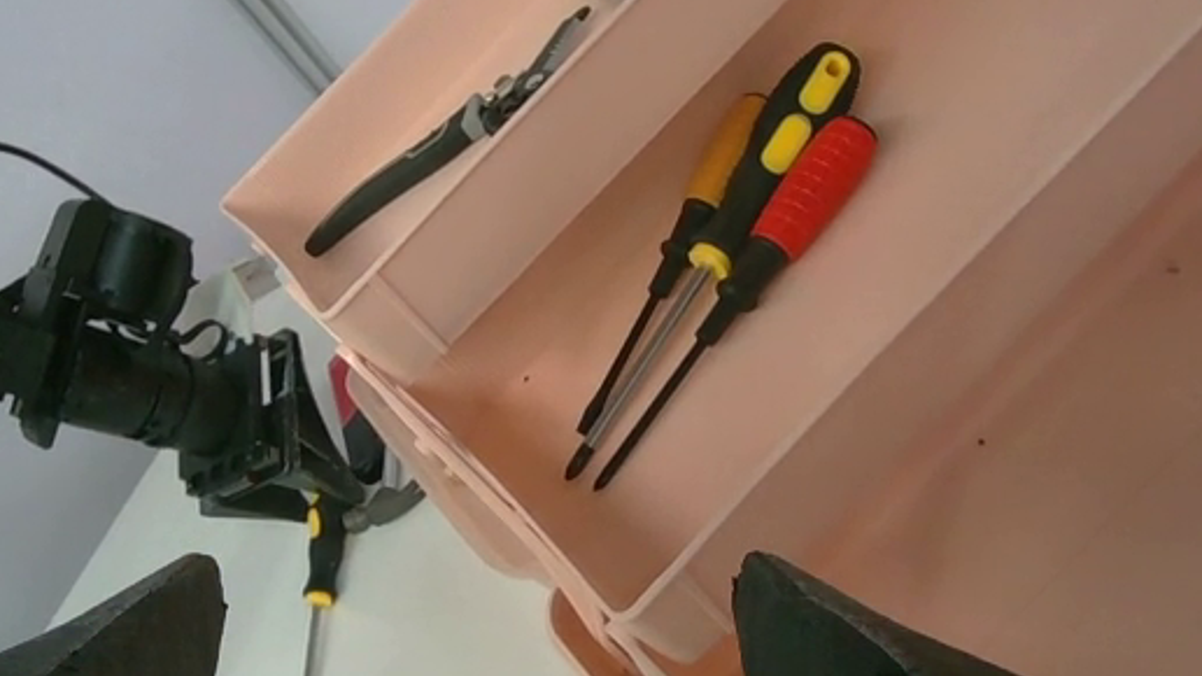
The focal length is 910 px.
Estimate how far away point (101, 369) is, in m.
0.485
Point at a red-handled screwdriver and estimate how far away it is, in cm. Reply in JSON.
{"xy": [835, 162], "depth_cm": 33.1}
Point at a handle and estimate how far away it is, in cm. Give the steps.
Pixel: (814, 94)
Edges: (693, 261), (846, 50)
Size in pixels = sqrt((846 - 693)^2 + (261 - 50)^2) = 261 px
Physical size: about 9.9 cm
Distance from the camera = focal length * physical size / size in pixels = 910 * 9.9 / 261 = 34.5 cm
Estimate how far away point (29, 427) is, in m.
0.472
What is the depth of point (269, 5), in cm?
91.3
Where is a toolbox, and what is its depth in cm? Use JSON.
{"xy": [865, 425], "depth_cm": 26.3}
